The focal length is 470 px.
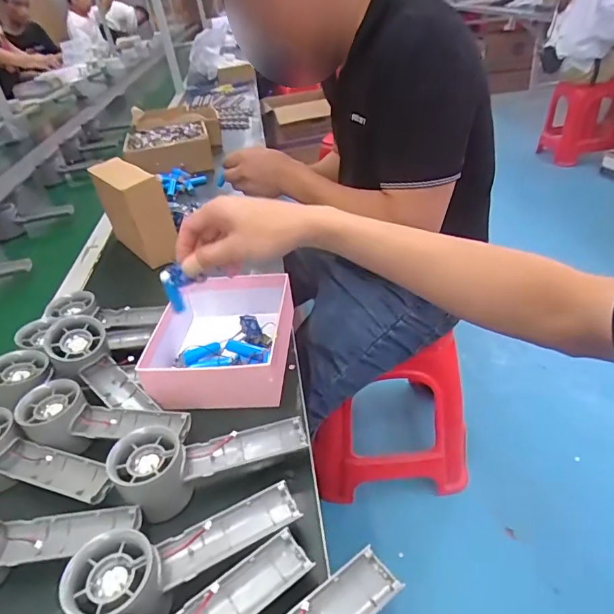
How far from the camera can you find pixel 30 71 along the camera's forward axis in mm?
2362

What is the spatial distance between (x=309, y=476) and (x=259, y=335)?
185 mm

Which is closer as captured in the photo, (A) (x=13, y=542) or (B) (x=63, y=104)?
(A) (x=13, y=542)

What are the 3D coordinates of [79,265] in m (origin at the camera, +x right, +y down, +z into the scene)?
(-0.372, -0.068, 0.769)

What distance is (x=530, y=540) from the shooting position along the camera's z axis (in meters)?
1.111

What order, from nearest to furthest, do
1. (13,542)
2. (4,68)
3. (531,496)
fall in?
(13,542), (531,496), (4,68)

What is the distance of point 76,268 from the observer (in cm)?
76.9

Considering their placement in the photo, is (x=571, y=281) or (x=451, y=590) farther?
(x=451, y=590)

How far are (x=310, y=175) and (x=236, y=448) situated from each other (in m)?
0.492

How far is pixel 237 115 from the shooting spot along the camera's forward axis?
57.11 inches

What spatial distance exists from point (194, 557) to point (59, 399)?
0.692ft

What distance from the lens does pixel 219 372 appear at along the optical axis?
0.449 m

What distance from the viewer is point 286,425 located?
0.418 meters

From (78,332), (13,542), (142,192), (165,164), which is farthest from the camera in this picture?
(165,164)

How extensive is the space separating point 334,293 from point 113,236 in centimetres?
40.6

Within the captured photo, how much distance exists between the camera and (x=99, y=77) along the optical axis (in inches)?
91.91

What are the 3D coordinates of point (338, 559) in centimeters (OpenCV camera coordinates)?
(7.1, 57.2, 106.3)

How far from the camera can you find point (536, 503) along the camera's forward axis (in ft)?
3.718

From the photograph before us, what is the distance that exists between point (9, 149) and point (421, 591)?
1727 mm

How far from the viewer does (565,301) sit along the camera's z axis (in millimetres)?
374

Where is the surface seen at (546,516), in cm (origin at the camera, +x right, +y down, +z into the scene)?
(57.5, 50.4, 112.9)

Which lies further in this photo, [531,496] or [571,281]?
[531,496]

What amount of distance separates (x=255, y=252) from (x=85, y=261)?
46.7 cm
